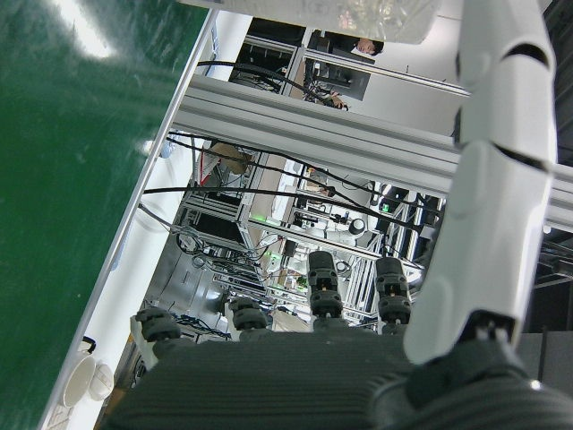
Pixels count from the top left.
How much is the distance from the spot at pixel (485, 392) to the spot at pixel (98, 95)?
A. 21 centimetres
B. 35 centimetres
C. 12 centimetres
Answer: A
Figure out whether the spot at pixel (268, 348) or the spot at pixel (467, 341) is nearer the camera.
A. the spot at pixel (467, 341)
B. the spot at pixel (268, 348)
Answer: A
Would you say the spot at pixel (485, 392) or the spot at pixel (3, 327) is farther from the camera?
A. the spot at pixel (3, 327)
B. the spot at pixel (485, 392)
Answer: A
